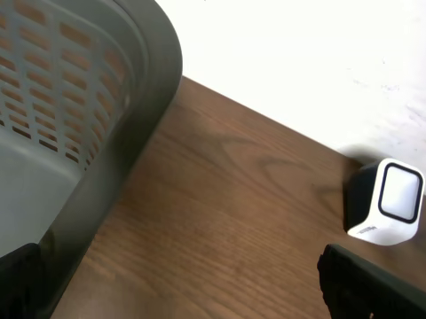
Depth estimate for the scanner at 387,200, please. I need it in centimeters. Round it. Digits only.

44

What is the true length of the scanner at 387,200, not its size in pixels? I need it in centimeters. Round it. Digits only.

14

